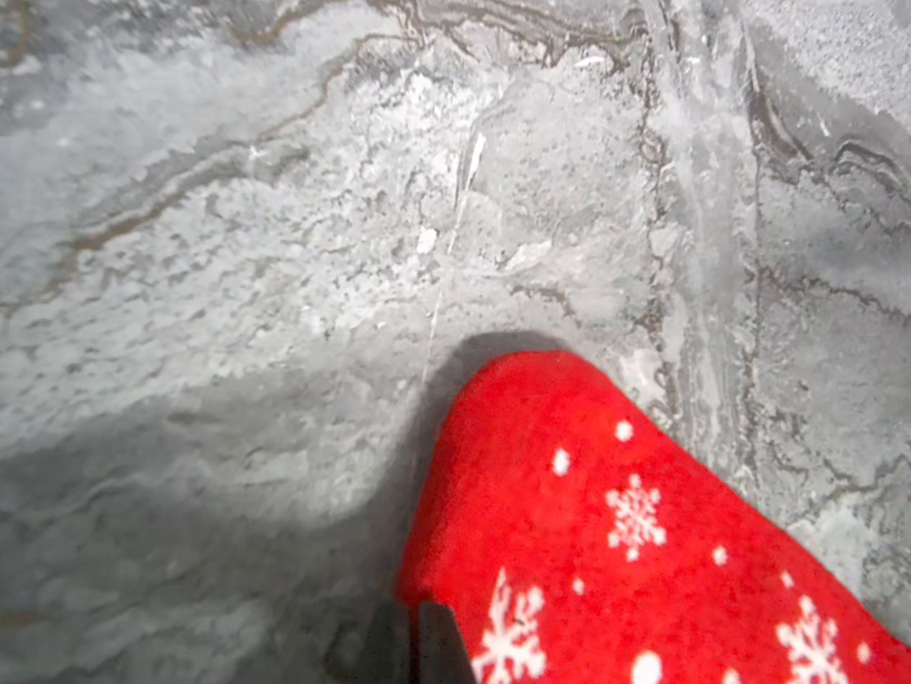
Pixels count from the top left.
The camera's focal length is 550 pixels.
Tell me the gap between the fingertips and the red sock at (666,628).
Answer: 5.5cm
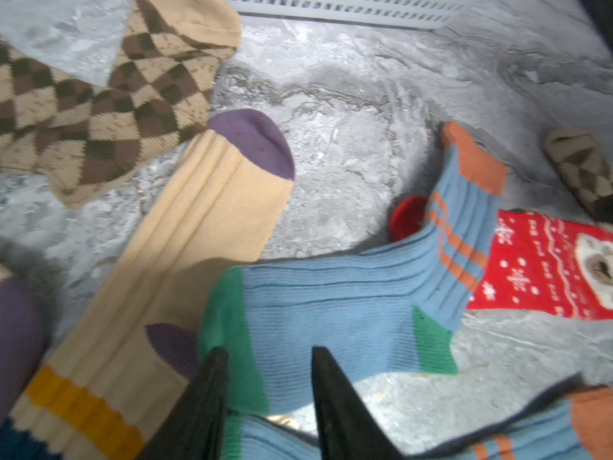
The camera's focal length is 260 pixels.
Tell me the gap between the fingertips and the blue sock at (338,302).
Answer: 7.4cm
